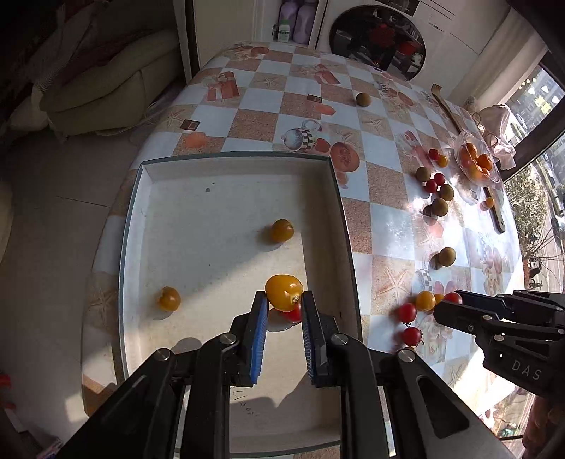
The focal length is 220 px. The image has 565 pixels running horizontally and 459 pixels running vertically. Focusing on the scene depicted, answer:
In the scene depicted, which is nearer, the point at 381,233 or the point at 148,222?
the point at 148,222

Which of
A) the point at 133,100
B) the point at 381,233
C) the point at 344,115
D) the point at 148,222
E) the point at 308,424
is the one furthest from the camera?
the point at 133,100

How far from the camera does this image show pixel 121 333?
13.7cm

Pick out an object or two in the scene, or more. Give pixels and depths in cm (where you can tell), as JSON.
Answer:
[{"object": "white tray", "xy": [226, 162], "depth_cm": 21.5}, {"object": "red tomato", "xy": [292, 314]}, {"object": "sofa", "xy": [102, 81]}, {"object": "yellow tomato", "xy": [283, 292], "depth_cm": 11.3}]

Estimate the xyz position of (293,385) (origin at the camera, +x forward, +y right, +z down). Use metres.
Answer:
(0.171, 0.008, 0.134)

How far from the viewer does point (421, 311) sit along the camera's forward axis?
212mm

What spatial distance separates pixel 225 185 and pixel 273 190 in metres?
0.053

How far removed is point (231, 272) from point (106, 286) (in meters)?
0.146

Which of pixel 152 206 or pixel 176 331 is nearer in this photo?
pixel 176 331

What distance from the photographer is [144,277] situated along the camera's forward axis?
18.4cm

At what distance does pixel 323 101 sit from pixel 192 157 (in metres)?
0.242

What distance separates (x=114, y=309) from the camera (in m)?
0.168

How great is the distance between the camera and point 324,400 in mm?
169

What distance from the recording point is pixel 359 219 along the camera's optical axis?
9.43 inches

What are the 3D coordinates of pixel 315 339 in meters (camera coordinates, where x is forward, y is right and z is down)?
(0.082, 0.012, 0.040)

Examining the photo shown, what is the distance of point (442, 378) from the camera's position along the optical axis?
185mm

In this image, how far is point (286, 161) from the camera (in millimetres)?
224

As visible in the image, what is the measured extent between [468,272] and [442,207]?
0.110 metres
